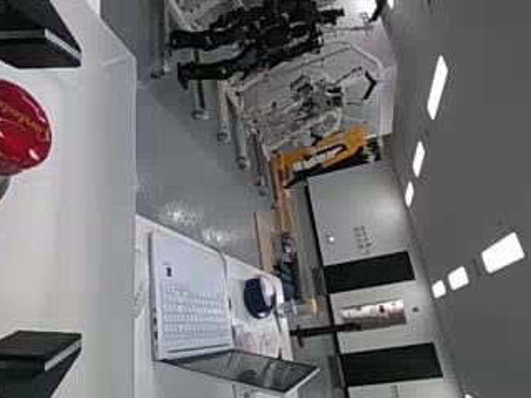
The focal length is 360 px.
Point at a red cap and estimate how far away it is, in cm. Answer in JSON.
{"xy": [2, 126], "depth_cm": 14.1}
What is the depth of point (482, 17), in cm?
349.8
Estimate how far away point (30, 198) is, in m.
0.319
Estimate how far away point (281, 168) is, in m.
6.356
